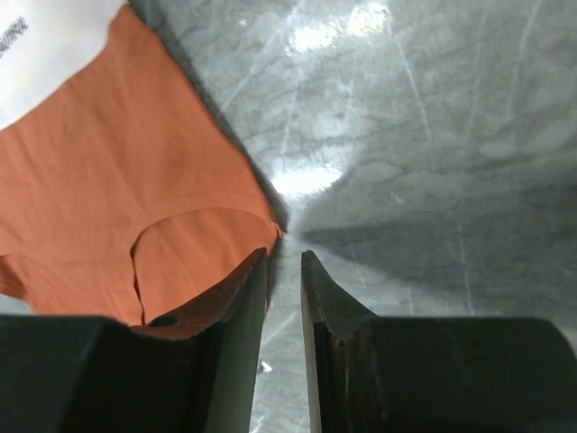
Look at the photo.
The spot at pixel column 368, row 214 lies at roughly 0.141 m from the camera.
The spot at pixel column 471, row 139 lies at roughly 0.114 m from the camera.
Measured from the camera, the spot at pixel column 67, row 96 is 0.196 m away.
From the spot at pixel column 293, row 163 to the spot at pixel column 22, row 167 it is 0.216 m.
